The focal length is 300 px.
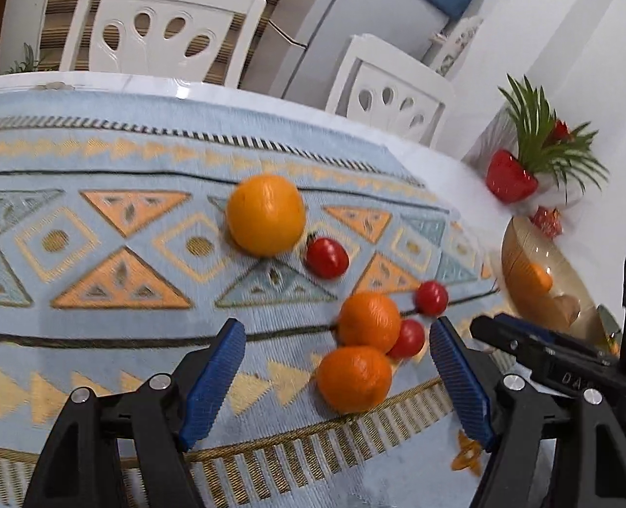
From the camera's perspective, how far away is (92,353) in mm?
115

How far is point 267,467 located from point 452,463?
0.418 ft

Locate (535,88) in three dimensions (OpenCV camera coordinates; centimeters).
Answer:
(61.7, -46.8, 58.0)

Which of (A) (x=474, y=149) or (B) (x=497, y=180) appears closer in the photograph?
(B) (x=497, y=180)

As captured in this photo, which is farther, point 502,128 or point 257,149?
point 502,128

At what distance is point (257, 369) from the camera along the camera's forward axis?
0.154m

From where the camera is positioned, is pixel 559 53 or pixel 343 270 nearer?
pixel 343 270

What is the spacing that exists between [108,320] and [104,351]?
17 millimetres

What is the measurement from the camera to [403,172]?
0.438m

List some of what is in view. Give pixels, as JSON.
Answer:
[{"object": "bowl", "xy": [521, 245]}]

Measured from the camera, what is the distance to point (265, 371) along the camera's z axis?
0.511 ft

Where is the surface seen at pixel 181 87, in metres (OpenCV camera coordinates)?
(-0.189, -0.230, 0.347)

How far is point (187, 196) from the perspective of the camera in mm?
204

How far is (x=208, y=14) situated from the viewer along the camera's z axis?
0.396 m

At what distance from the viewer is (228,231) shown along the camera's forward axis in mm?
206

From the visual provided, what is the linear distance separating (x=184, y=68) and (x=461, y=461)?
660 mm

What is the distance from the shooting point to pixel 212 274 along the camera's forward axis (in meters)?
0.180

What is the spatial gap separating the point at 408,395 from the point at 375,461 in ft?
0.182
